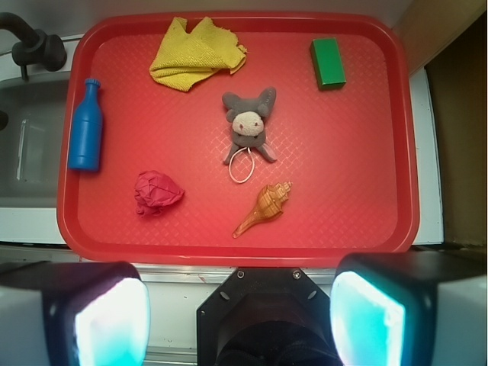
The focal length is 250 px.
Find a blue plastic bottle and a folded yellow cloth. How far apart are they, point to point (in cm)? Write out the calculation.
Blue plastic bottle: pixel (85, 138), depth ≈ 28.2 cm
Folded yellow cloth: pixel (195, 52), depth ≈ 29.8 cm
Offset in the image plane ≈ 16.3 cm
Depth offset = 29.8 - 28.2 = 1.6 cm
Straight-line distance = √(offset in the image plane² + depth offset²) = √(16.3² + 1.6²) = 16.4 cm
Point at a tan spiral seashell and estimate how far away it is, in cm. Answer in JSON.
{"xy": [264, 207], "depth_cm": 26.5}
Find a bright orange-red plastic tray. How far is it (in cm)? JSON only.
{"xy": [396, 152], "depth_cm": 29.2}
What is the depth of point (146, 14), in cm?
30.5
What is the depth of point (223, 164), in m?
0.29
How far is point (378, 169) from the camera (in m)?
0.29
